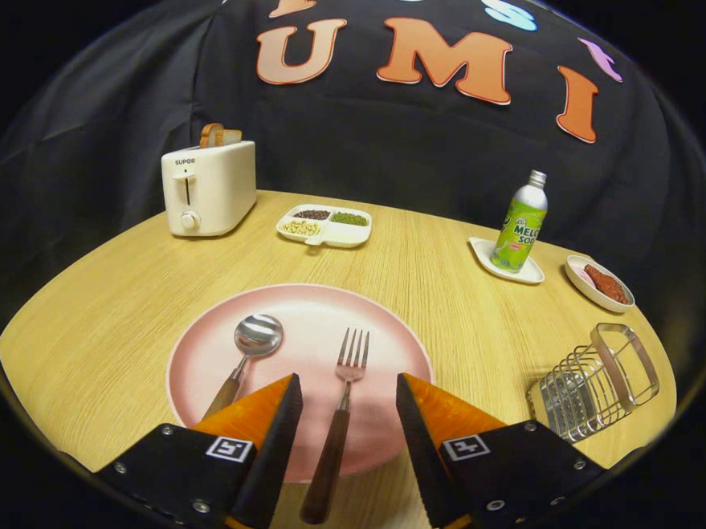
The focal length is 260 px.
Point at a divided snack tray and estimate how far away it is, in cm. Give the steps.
Location: (337, 234)
Opposite edges: (278, 220), (370, 231)
Apparent size = √((370 - 278)² + (231 - 220)²) = 93 px
Real size ≈ 16.2 cm
Distance = focal length × real size / apparent size = 260 × 16.2 / 93 = 45.3 cm
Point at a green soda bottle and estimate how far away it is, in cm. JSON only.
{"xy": [526, 212], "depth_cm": 32.2}
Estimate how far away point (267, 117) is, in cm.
62.0
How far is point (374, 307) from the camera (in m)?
0.24
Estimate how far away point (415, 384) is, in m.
0.13
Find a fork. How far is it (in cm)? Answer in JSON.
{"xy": [348, 368], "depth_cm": 19.9}
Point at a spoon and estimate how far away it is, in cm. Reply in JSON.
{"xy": [259, 331], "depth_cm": 21.4}
